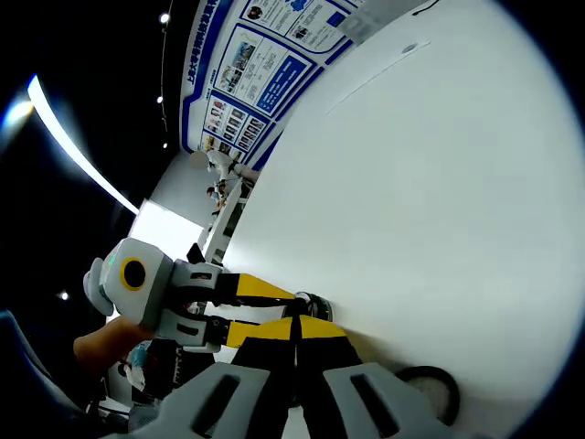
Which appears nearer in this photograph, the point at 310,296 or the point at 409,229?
the point at 409,229

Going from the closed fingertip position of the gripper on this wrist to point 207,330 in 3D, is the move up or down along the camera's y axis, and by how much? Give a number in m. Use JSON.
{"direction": "down", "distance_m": 0.021}

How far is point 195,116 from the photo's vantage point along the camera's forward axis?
2688 mm

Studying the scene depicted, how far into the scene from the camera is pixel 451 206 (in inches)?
3.35

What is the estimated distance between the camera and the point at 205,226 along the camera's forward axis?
12.807 ft

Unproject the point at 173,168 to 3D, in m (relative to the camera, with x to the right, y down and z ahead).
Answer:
(-2.853, -1.335, 3.681)

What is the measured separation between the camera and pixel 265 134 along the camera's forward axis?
9.432 feet

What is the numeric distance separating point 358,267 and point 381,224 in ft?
0.115

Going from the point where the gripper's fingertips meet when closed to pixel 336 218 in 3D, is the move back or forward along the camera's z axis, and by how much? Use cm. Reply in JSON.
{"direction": "forward", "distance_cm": 5.7}

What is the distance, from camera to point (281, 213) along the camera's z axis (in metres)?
0.327

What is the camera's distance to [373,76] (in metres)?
0.259

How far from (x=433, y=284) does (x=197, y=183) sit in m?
4.580

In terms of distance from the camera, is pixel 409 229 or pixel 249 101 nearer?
pixel 409 229

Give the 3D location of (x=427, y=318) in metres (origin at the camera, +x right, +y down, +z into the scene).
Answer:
(0.066, 0.046, 0.072)

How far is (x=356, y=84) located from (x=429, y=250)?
0.385 metres

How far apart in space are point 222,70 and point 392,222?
281.4cm

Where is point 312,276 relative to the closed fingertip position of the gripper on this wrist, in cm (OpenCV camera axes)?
(1.1, -1.5, 4.9)

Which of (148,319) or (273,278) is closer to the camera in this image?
(148,319)

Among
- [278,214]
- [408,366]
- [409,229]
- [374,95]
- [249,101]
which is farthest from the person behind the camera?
[249,101]

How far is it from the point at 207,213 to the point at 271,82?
3030mm

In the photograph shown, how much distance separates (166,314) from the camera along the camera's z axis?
13.3 cm

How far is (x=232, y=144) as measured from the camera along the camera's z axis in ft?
10.672

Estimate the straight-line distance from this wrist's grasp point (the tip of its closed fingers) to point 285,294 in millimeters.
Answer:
21

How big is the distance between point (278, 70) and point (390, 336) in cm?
250.4

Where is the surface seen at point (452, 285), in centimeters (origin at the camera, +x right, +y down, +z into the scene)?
(7.7, 2.9, 6.8)

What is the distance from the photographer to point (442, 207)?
0.296ft

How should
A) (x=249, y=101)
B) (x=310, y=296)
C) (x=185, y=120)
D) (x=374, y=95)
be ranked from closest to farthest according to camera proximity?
(x=310, y=296)
(x=374, y=95)
(x=249, y=101)
(x=185, y=120)
